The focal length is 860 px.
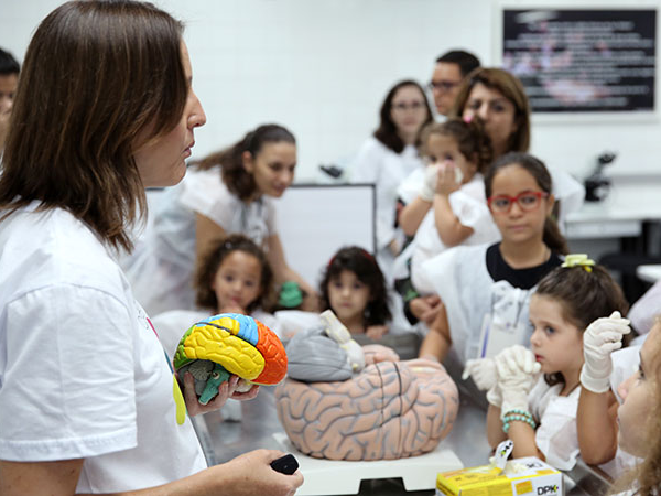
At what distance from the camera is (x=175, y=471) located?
3.45ft

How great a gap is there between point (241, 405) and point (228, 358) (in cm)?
98

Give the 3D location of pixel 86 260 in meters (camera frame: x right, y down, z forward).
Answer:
(-0.27, 0.01, 0.95)

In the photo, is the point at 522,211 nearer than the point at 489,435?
No

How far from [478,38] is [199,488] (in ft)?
17.9

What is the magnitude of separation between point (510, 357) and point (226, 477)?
0.89 meters

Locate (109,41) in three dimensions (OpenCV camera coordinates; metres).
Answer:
(-0.25, -0.24, 0.99)

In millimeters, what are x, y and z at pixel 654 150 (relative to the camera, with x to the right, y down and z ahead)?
(2452, -737, 6388)

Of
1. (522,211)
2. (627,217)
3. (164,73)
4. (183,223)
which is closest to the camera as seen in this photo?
(164,73)

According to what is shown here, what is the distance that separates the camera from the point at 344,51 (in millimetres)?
5809

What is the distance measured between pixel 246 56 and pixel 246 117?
39cm

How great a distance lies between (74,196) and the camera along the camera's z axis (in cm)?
102

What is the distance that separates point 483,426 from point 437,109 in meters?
1.89

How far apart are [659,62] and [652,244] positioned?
1420mm

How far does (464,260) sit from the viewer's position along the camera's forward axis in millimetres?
2244

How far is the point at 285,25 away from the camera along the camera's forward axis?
18.6 feet

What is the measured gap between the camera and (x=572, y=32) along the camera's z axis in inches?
242

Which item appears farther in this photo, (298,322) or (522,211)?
(298,322)

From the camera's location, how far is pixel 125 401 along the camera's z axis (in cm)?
93

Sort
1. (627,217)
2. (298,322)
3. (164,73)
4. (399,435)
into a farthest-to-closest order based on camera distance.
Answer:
(627,217)
(298,322)
(399,435)
(164,73)

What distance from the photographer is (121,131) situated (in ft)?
3.29

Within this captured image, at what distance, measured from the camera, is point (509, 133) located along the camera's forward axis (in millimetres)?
2778
